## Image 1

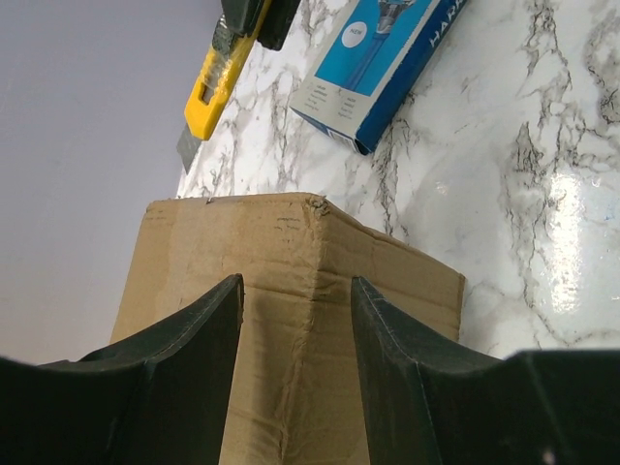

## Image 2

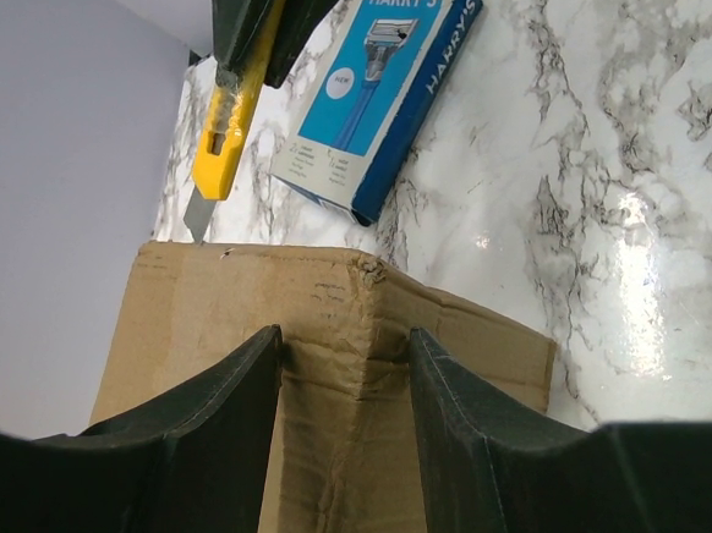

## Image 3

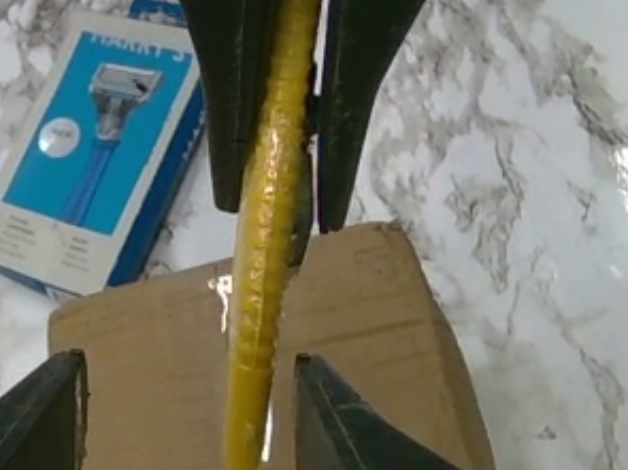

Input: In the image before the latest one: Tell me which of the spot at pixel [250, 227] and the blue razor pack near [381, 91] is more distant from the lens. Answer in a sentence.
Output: Measured from the camera, the farther of the spot at pixel [250, 227] and the blue razor pack near [381, 91] is the spot at pixel [250, 227].
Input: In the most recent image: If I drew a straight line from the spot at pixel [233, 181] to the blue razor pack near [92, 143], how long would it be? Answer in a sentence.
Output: Between the spot at pixel [233, 181] and the blue razor pack near [92, 143], the distance is 40.6 centimeters.
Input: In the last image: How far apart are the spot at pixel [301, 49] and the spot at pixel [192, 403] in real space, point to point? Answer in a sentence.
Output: Between the spot at pixel [301, 49] and the spot at pixel [192, 403], the distance is 18.7 centimeters.
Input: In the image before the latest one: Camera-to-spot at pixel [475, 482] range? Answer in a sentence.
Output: From the lens, the spot at pixel [475, 482] is about 6.2 centimeters away.
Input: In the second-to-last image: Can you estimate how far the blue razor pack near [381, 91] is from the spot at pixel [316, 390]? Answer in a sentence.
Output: Measured in 3D, the distance from the spot at pixel [316, 390] to the blue razor pack near [381, 91] is 29.8 centimeters.
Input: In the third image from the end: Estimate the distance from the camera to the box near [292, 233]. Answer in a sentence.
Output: The box near [292, 233] lies at roughly 15.5 centimeters from the camera.
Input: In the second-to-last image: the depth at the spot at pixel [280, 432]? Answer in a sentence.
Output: Along the camera's viewing axis, the spot at pixel [280, 432] is 14.6 centimeters out.
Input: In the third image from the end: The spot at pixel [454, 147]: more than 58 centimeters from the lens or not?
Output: nope
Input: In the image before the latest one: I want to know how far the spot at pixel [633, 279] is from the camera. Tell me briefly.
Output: The depth of the spot at pixel [633, 279] is 25.3 centimeters.
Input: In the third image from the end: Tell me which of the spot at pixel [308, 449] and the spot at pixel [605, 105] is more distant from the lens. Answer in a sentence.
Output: Of the spot at pixel [308, 449] and the spot at pixel [605, 105], the one with the larger depth is the spot at pixel [605, 105].
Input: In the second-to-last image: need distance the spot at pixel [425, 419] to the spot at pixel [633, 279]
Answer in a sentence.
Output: A string stretched from the spot at pixel [425, 419] to the spot at pixel [633, 279] would measure 19.5 centimeters.
